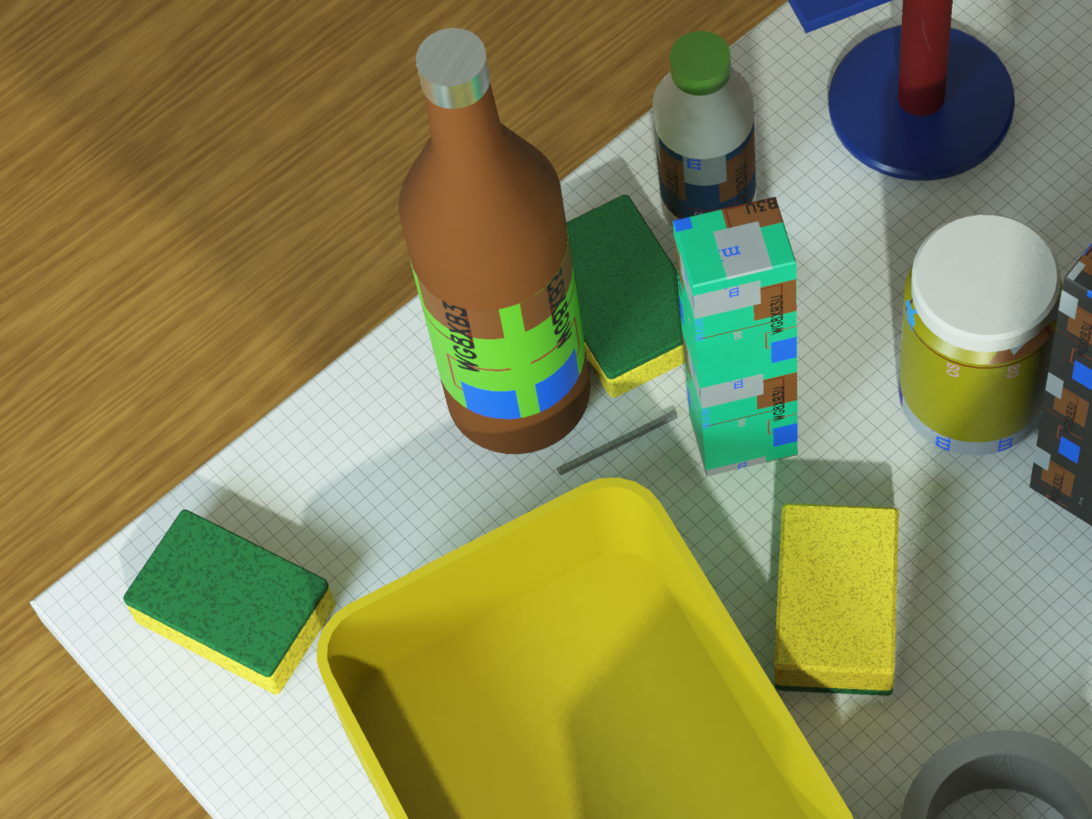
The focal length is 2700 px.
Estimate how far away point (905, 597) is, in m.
1.34
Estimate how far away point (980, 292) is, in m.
1.28
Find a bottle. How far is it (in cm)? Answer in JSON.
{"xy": [703, 130], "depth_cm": 135.7}
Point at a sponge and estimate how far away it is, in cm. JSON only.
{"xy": [230, 601], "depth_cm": 133.7}
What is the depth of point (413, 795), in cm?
131.0
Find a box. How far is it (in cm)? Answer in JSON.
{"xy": [739, 334], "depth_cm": 125.6}
